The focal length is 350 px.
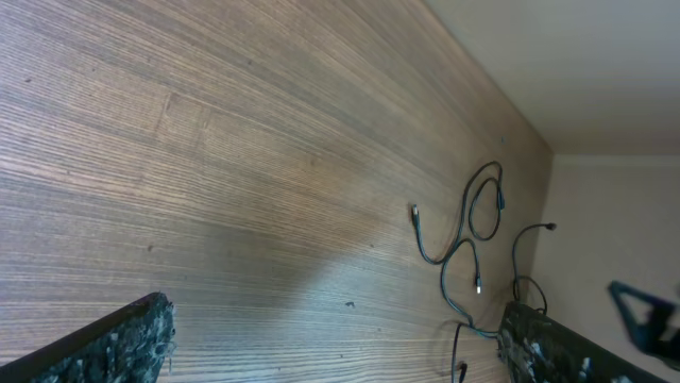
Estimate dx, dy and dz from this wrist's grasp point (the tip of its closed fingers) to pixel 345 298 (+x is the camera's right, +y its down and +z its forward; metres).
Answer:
(0.008, 0.108, 0.366)

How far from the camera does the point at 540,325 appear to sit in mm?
79

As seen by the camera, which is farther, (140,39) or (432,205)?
(432,205)

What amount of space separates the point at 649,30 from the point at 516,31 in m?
0.163

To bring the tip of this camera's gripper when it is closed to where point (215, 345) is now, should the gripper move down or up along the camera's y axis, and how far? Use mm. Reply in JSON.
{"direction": "down", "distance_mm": 120}

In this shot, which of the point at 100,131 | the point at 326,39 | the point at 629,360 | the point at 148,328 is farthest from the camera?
the point at 629,360

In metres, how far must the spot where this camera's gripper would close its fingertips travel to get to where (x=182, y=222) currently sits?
0.262

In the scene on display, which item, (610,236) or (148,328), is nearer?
(148,328)

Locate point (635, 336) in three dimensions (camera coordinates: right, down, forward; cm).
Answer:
(35.8, 17.4, 41.3)

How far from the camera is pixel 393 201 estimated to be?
50.9 cm

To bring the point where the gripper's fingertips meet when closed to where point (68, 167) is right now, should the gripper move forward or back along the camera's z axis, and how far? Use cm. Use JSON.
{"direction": "forward", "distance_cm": 16.1}

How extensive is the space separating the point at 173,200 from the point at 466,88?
527 millimetres

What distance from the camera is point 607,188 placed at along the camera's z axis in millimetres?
849

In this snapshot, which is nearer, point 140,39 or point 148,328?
point 148,328

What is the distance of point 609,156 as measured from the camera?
2.841ft

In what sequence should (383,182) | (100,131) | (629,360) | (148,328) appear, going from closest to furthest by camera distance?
1. (148,328)
2. (100,131)
3. (383,182)
4. (629,360)

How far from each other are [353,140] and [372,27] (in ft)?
0.500

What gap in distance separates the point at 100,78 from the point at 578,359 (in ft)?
1.078

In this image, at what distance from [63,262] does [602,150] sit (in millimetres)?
1058

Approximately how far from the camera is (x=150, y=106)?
28.9cm

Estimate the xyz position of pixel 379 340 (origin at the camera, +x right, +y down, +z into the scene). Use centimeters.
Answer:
(5.9, 22.2, 51.5)

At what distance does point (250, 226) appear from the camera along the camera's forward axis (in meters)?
0.359

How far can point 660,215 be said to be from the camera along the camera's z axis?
76.7cm

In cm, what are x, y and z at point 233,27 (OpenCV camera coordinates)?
(-10.3, -15.9, 33.0)

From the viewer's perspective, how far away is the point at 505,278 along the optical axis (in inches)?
31.57

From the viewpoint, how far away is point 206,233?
12.97 inches

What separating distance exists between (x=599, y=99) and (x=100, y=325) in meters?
0.815
